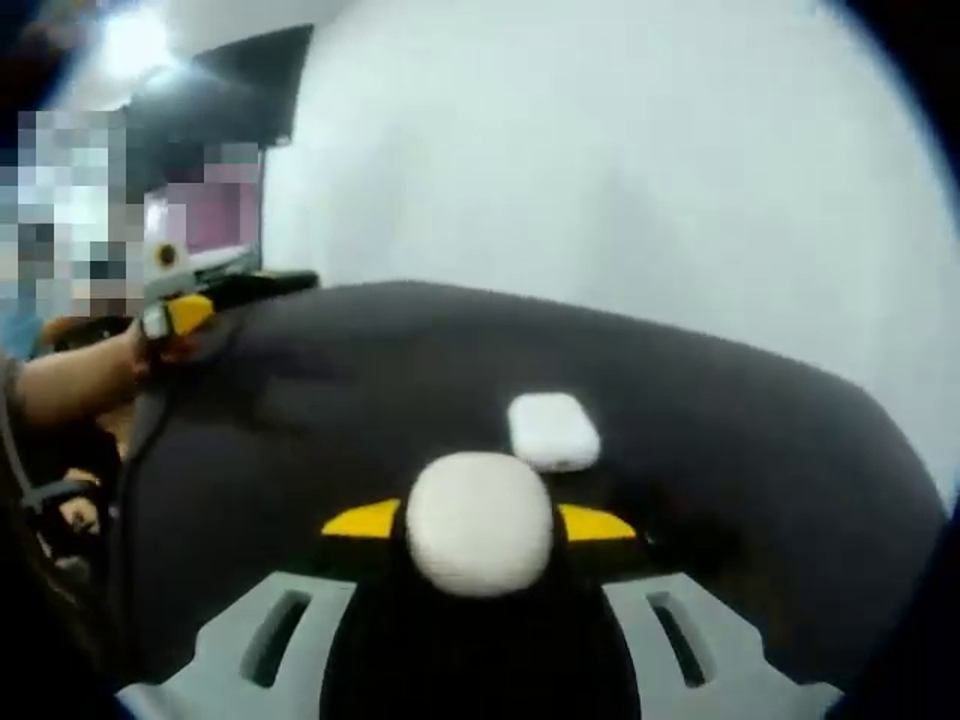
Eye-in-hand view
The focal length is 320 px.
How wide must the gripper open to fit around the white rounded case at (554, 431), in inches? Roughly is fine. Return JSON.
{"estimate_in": 2}
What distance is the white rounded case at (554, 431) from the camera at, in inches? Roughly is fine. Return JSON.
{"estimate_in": 6}
